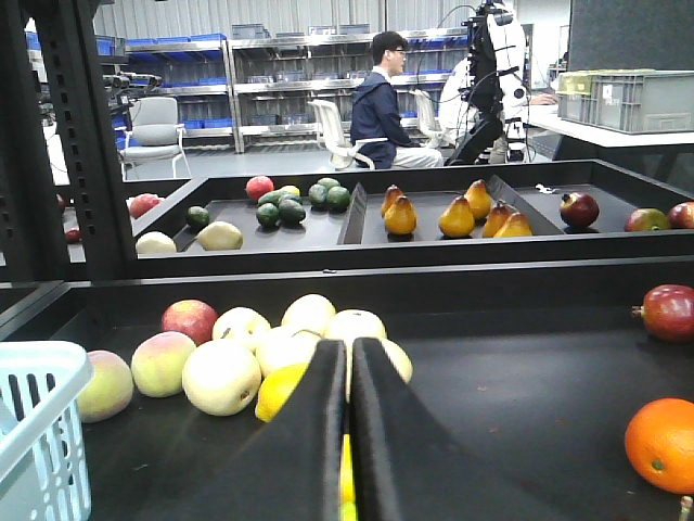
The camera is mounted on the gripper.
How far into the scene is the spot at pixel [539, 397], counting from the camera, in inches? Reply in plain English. The range from the camera to the spot at pixel [539, 397] is 24.2 inches.
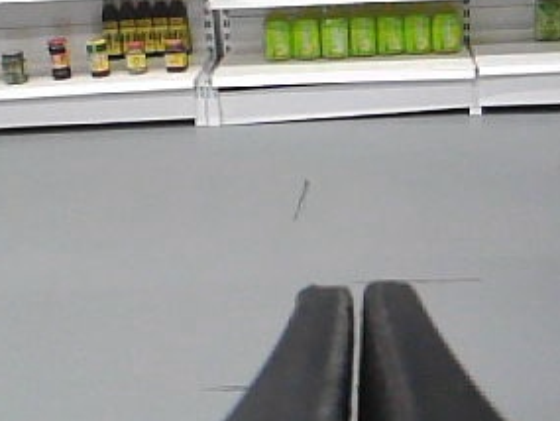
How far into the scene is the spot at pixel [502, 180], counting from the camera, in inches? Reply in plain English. The range from the camera to the spot at pixel [502, 180] is 99.7 inches.
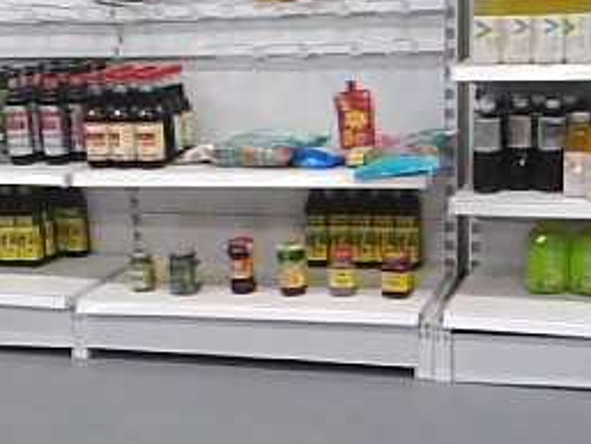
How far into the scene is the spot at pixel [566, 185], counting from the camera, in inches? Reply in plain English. The range from the camera to the spot at pixel [566, 185] is 97.1 inches.
